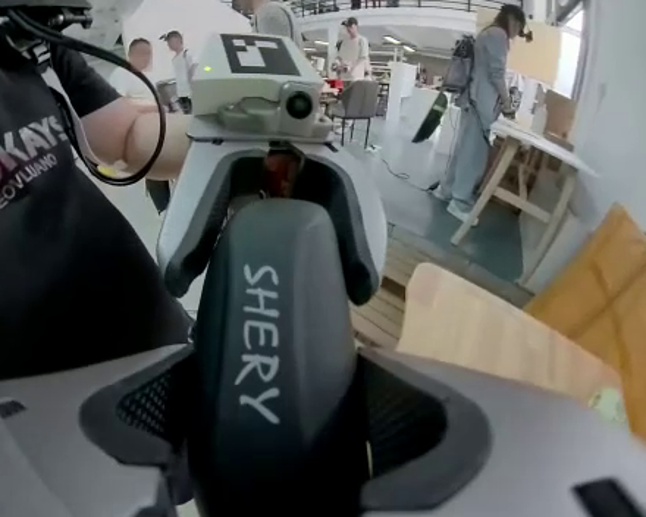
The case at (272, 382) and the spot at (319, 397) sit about 0.8 in from each other.
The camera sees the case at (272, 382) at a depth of 3.0 in.
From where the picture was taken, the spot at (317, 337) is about 3.6 in away.
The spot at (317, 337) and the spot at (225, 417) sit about 1.9 in from each other.
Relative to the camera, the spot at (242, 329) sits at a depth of 3.2 in.
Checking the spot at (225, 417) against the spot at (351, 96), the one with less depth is the spot at (225, 417).
